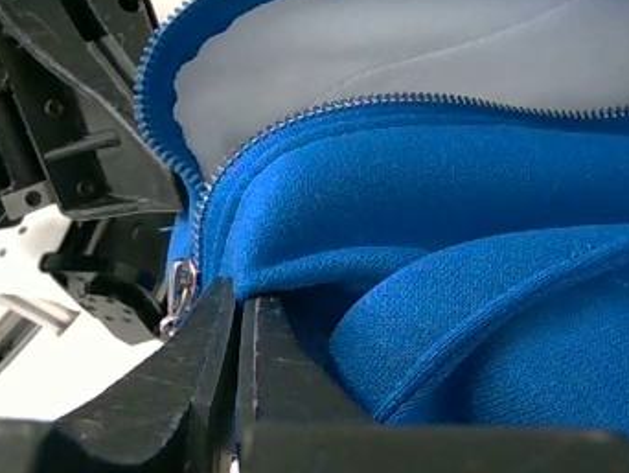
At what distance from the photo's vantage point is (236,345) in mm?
112

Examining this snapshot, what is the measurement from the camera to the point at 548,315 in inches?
4.79

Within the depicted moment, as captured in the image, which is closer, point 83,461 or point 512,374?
point 83,461

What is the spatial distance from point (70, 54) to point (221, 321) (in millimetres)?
145

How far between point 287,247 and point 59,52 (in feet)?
0.446

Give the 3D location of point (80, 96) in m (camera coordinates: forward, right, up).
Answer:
(0.245, -0.082, 0.049)

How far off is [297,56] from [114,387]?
0.088 metres

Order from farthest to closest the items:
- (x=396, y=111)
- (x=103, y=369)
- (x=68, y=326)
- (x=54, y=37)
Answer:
(x=68, y=326) > (x=103, y=369) > (x=54, y=37) > (x=396, y=111)

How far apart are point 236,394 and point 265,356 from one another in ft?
0.045

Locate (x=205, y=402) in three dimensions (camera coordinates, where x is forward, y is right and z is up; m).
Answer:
(0.085, -0.013, -0.019)

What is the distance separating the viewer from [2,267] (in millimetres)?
472

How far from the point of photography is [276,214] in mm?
132

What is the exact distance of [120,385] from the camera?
90mm

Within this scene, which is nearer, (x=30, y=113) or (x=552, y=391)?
(x=552, y=391)

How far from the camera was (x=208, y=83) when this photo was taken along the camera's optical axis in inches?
6.08

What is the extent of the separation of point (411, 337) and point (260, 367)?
30 mm

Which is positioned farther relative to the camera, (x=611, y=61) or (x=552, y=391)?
(x=611, y=61)

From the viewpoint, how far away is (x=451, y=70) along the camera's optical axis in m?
0.159

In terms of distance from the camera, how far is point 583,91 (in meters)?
0.166

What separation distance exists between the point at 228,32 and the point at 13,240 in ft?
1.176

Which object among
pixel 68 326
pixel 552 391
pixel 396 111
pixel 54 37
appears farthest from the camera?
pixel 68 326

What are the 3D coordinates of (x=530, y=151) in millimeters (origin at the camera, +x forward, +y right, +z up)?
(145, 43, 17)

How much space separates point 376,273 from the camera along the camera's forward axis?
5.06 inches
